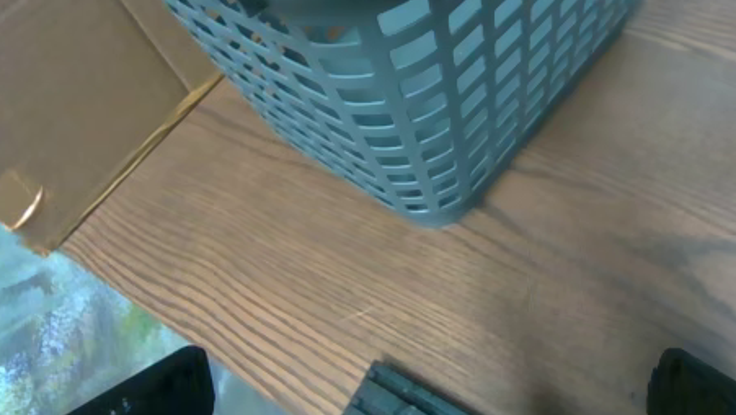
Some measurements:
viewer distance to the basket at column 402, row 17: 23 centimetres
side shift to align with the basket: Left: 1 centimetre
